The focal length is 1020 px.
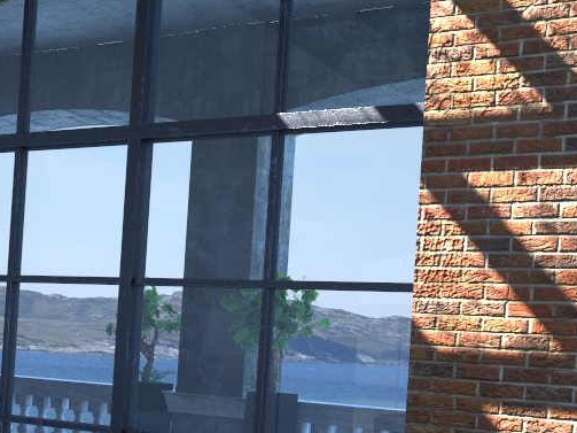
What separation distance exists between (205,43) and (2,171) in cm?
153

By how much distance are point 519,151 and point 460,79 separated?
0.40 m

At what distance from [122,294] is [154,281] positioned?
21 cm

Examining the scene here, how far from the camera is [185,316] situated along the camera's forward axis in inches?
213

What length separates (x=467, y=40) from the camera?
4.44 m

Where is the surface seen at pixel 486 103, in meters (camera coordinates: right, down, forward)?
(0.81, -0.45, 4.36)

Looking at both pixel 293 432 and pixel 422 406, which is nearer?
pixel 422 406

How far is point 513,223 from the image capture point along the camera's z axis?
4233 millimetres

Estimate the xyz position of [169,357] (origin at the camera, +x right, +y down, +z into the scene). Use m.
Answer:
(-0.64, 0.76, 5.43)

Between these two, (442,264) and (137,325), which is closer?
(442,264)

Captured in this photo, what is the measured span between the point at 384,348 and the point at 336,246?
0.57 meters

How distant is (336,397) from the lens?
497 centimetres

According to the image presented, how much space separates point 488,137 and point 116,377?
241cm

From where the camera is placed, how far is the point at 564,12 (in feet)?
14.0

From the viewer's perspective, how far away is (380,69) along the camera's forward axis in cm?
513

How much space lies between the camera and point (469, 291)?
426 cm

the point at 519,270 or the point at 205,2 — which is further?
the point at 205,2

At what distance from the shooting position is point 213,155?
5484mm

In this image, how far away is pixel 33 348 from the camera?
230 inches

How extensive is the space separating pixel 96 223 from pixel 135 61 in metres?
0.92

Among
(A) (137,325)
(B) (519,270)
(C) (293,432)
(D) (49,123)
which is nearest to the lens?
(B) (519,270)

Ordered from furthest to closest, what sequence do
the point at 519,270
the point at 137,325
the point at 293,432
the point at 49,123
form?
1. the point at 49,123
2. the point at 137,325
3. the point at 293,432
4. the point at 519,270

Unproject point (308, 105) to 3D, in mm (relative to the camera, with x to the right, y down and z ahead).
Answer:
(93, -554, 5275)
